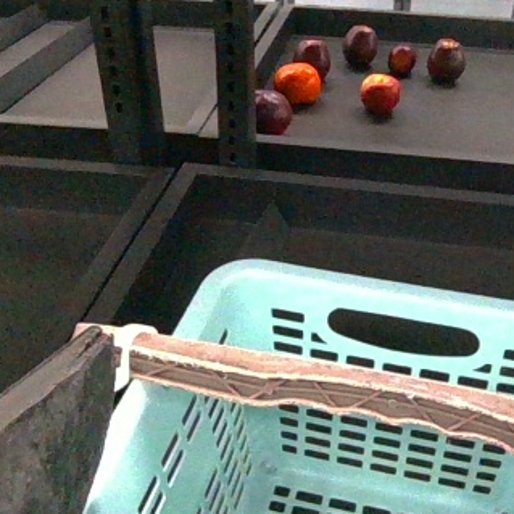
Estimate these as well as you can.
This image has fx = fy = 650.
1. Check whether the apple at pixel 381,95 measures more than 4 cm from side to side. Yes or no?
Yes.
2. As seen in the photo, which lies farther from the camera: the orange-red fruit at pixel 297,82 or the basket at pixel 445,302?
The orange-red fruit.
3. Say which is nearer to the lens: the handle at pixel 397,402 or the apple at pixel 381,95.
The handle.
